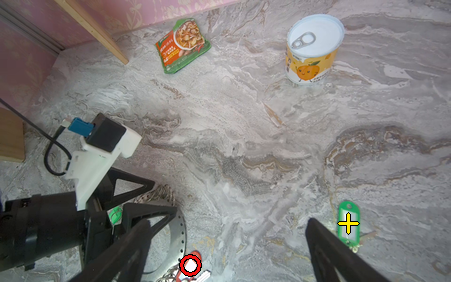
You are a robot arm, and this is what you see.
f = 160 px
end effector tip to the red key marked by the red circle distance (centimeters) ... 19.6
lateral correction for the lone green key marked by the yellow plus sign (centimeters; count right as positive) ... 15.3
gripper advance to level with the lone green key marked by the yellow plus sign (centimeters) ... 6.8
